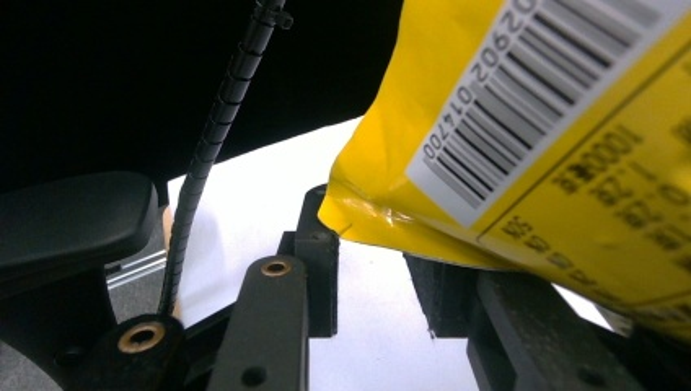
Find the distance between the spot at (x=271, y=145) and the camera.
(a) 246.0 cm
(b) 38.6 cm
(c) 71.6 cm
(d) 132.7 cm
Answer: (b)
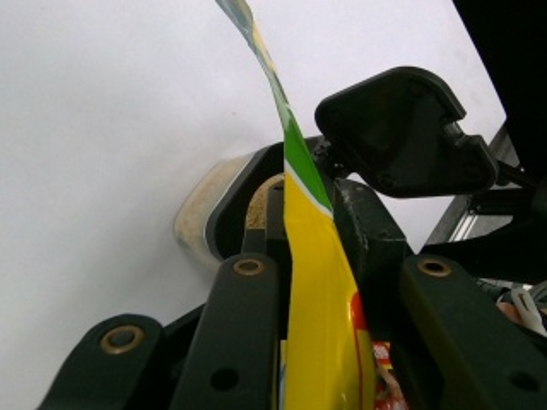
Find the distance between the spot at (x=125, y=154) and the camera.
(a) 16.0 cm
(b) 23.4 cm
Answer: (b)
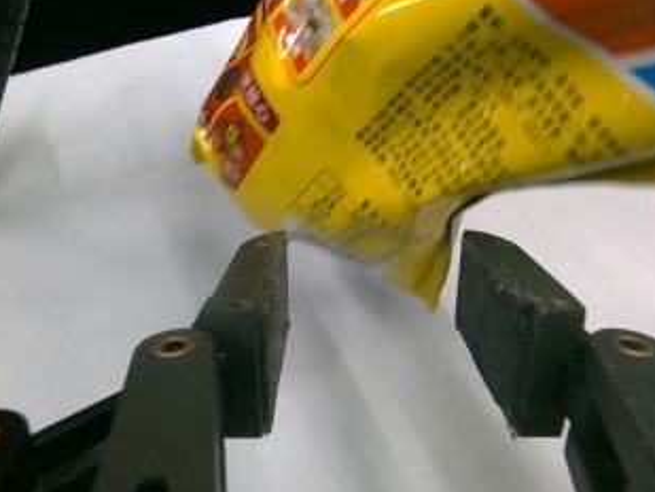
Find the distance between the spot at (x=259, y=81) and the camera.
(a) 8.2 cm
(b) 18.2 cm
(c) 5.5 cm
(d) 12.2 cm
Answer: (d)
